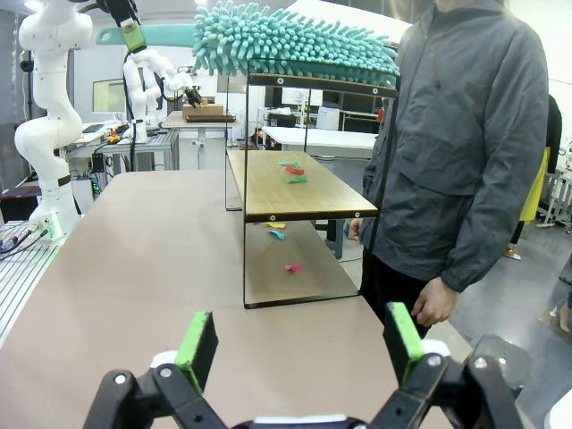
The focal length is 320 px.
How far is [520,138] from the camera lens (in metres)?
0.40

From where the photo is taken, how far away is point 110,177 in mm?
2324

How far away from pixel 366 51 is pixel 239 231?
483 millimetres

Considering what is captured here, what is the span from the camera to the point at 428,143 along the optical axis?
0.53 meters

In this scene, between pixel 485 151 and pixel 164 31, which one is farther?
pixel 485 151

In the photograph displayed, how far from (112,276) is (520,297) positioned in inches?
98.96

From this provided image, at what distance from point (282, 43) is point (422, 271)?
49.2 centimetres

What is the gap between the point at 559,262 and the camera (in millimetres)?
2398

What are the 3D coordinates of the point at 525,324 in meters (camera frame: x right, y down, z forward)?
(1.565, 0.668, 1.617)

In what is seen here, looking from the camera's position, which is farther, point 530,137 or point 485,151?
point 485,151

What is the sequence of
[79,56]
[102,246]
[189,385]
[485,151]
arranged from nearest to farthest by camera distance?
[189,385], [485,151], [102,246], [79,56]

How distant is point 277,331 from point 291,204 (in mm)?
188

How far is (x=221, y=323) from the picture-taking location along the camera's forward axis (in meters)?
0.46

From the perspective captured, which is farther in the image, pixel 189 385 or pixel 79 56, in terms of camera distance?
pixel 79 56

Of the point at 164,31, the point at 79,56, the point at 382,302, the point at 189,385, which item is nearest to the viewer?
the point at 189,385

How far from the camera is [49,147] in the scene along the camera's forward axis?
759 millimetres

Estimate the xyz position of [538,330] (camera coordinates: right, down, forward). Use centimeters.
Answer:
(164.4, 70.2, 155.6)

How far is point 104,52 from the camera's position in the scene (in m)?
4.82

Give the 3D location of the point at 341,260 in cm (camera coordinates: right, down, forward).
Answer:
(41.8, 28.7, 240.7)

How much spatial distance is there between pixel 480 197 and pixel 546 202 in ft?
12.79

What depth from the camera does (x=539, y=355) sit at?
135.7 cm

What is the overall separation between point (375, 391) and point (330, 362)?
0.247 ft

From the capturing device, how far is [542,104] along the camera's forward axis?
37.1 centimetres
